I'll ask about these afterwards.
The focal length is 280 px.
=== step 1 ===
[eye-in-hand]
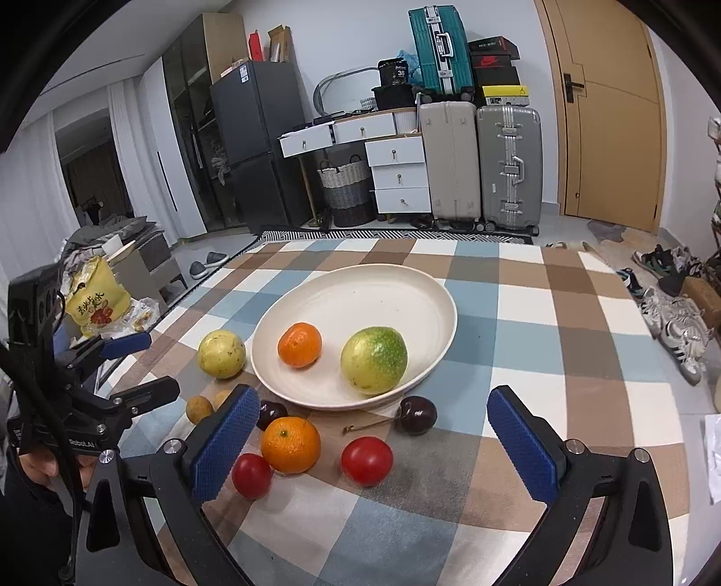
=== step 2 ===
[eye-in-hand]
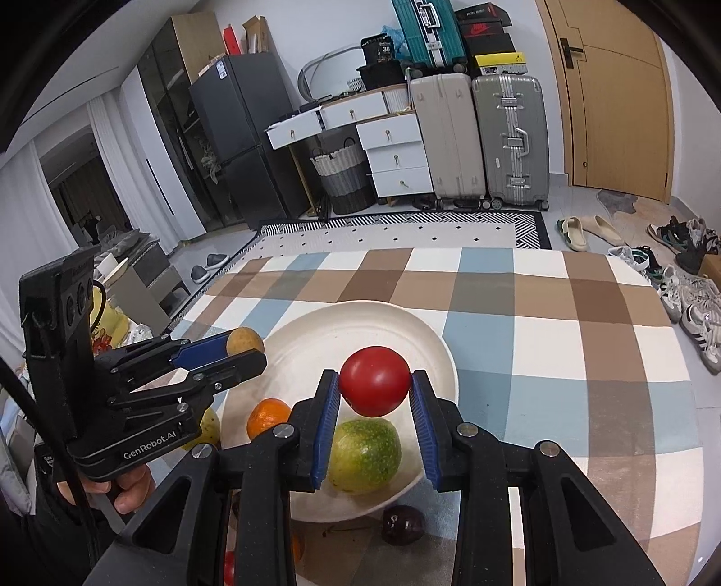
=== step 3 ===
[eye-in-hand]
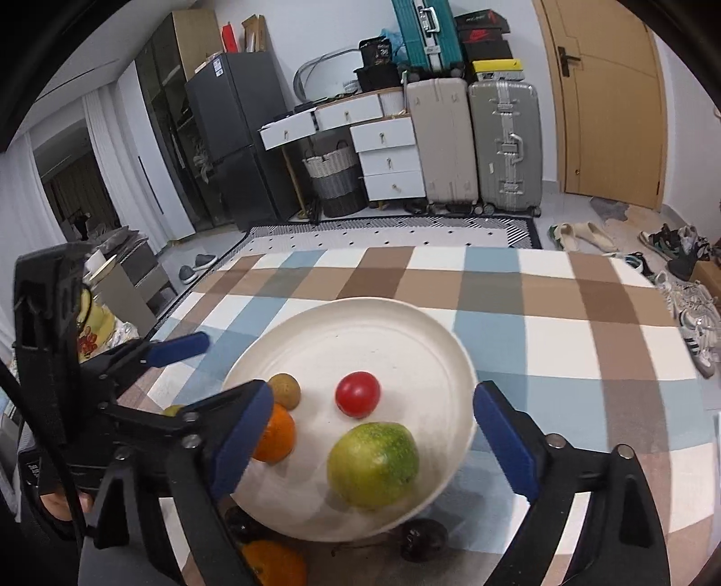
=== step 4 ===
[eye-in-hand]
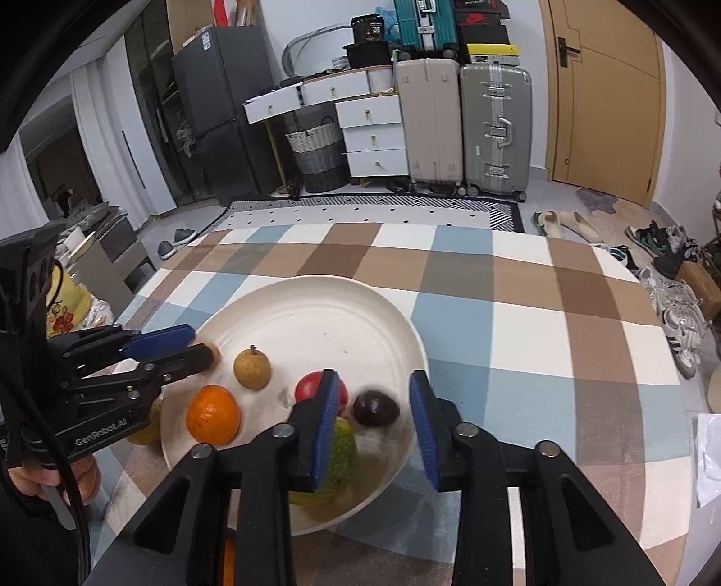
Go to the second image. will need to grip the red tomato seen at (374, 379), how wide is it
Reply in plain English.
Probably around 31 mm.
